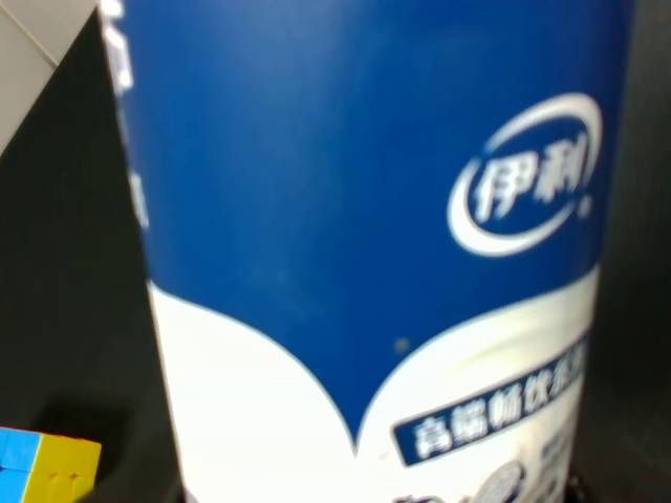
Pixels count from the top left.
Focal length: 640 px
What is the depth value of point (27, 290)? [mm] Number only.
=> 433
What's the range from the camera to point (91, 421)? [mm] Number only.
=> 382
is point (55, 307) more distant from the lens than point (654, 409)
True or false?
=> true
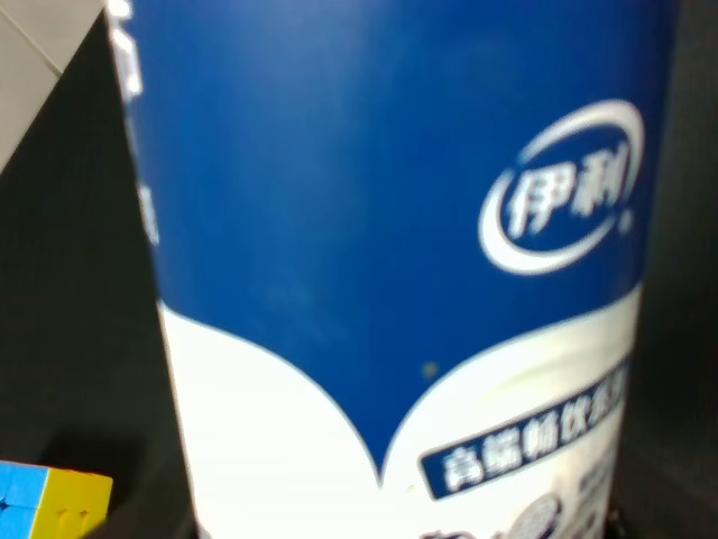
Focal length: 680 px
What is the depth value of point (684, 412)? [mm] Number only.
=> 317
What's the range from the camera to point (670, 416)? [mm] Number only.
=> 318
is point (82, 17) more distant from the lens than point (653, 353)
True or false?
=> true
